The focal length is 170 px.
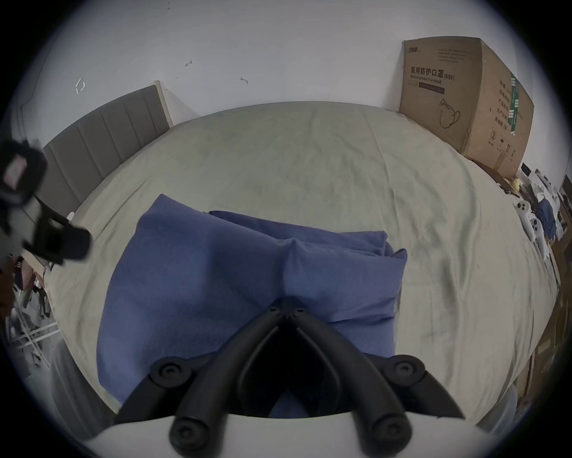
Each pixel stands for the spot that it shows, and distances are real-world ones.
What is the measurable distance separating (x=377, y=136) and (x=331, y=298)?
40.4cm

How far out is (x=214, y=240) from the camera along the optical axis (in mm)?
125

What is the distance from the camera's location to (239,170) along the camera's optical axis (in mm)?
251

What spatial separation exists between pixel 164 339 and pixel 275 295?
0.319 ft

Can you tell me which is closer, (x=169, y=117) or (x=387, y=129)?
(x=387, y=129)

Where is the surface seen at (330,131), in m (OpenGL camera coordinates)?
(0.108, 0.233, -0.352)

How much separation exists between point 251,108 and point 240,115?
176 millimetres

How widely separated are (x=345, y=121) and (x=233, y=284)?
520mm

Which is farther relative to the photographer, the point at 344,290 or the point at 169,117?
the point at 169,117

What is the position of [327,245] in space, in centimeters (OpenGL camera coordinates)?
(3.4, -1.3, -13.6)

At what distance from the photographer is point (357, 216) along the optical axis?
17.0cm

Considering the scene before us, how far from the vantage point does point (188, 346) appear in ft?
0.30

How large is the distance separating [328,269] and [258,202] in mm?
118

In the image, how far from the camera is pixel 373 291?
0.11 metres

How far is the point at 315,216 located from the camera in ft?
0.57

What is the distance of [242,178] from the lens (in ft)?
0.77

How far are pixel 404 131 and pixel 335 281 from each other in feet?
1.87

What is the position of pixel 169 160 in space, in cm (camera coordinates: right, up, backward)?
(-29.8, 17.8, -34.7)

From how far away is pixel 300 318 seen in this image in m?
0.08

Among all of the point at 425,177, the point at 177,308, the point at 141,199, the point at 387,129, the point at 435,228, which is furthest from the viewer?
the point at 387,129

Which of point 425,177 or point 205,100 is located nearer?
point 425,177

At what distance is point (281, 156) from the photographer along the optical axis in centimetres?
27.1

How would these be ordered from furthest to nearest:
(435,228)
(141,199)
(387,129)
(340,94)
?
1. (340,94)
2. (387,129)
3. (141,199)
4. (435,228)
